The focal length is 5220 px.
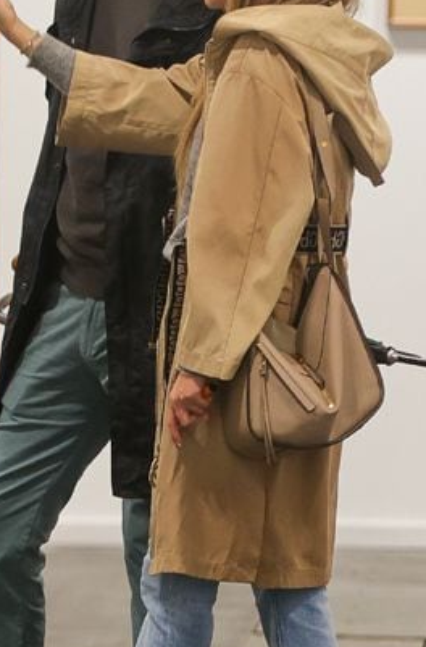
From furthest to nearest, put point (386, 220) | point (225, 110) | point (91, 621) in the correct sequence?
point (386, 220)
point (91, 621)
point (225, 110)

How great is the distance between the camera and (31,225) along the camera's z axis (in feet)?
26.2

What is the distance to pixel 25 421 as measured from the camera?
7997 millimetres

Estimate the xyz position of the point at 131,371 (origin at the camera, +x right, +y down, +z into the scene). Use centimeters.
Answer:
(-12, 7, 776)

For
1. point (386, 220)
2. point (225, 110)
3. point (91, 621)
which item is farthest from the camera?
point (386, 220)

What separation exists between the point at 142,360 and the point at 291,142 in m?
0.70

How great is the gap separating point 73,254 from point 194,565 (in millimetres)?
861

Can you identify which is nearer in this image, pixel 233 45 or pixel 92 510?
pixel 233 45

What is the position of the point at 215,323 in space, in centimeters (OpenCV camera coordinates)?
(0, 0, 709)

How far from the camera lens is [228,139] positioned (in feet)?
23.3

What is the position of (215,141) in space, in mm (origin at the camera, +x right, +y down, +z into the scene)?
(3, -250, 7141)

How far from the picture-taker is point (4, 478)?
26.2 ft

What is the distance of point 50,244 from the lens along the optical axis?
26.2 ft

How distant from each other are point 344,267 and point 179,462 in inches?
16.1

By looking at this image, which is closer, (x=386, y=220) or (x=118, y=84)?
(x=118, y=84)

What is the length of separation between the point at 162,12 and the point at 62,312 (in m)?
0.49

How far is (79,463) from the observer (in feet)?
26.6

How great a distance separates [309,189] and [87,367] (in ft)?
2.76

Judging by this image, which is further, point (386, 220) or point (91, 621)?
point (386, 220)

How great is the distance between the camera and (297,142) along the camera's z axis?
715 cm

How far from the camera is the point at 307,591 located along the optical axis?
24.3ft

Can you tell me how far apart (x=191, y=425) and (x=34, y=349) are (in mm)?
840

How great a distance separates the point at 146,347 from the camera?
772 centimetres
